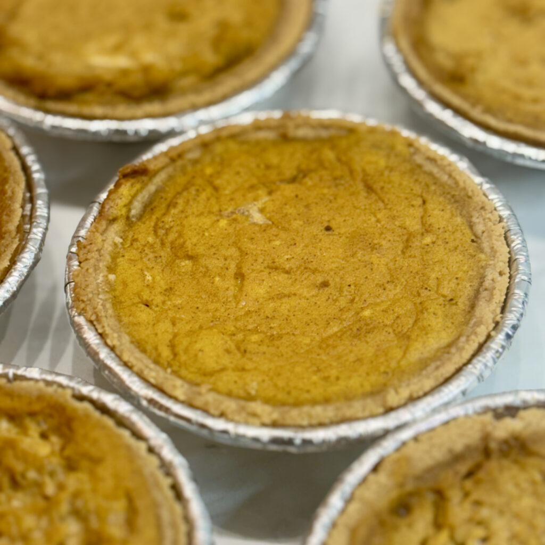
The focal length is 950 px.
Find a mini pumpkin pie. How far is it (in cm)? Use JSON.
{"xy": [295, 272], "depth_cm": 27.2}
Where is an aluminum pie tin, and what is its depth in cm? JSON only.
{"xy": [330, 430], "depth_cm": 23.9}
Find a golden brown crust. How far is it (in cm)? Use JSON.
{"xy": [259, 410], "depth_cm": 24.4}
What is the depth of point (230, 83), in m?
0.331
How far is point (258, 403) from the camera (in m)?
0.246
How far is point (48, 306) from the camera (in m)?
0.300
